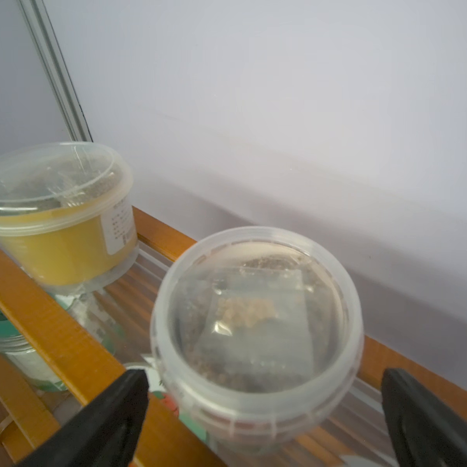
Along where the gripper points, the separation between its tips and the yellow cup at (50, 211) is 6 centimeters.
To point right at the yellow cup at (50, 211), I need to shift 10 centimeters left and 4 centimeters up.
